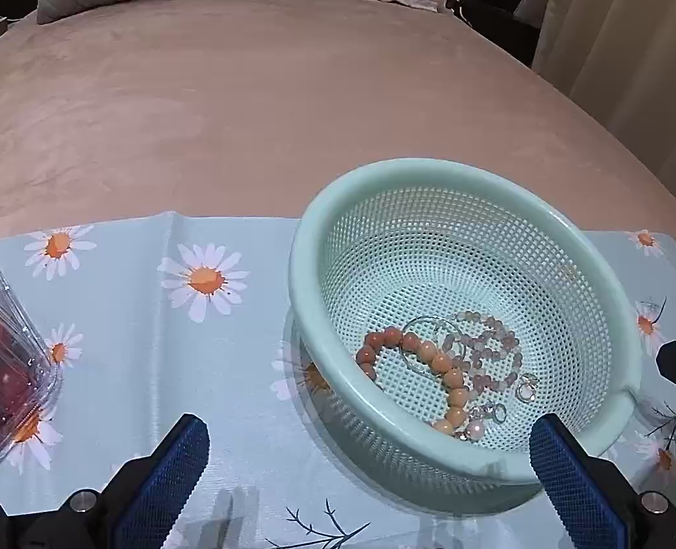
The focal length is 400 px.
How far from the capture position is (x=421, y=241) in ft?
0.98

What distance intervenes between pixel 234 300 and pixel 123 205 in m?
0.14

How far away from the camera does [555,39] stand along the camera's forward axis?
1.24 m

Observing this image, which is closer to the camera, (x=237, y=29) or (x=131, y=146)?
(x=131, y=146)

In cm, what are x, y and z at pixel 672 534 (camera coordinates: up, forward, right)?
(-4.8, 4.2, 6.2)

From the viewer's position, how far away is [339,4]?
921mm

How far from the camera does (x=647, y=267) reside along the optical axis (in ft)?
1.17

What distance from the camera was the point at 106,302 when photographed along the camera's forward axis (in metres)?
0.23

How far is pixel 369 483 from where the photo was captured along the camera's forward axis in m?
0.19

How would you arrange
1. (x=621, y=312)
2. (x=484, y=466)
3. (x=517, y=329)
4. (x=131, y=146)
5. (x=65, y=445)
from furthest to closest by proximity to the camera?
(x=131, y=146) → (x=517, y=329) → (x=621, y=312) → (x=65, y=445) → (x=484, y=466)

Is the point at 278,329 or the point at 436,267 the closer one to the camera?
the point at 278,329

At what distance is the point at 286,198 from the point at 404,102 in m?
0.27

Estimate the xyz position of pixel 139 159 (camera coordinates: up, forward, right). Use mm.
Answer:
(109, 329, -184)

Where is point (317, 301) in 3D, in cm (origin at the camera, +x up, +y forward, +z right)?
(-1.1, 17.1, -0.9)

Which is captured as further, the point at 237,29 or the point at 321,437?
the point at 237,29

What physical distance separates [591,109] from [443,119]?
116.8cm

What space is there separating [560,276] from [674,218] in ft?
1.61

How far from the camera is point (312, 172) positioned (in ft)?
1.15

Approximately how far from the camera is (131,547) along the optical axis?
0.199 feet

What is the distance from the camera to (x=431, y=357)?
24.0cm

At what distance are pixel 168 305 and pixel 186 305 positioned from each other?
11 mm

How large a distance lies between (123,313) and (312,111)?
31.0cm

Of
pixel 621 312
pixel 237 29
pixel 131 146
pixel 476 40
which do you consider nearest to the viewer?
pixel 621 312
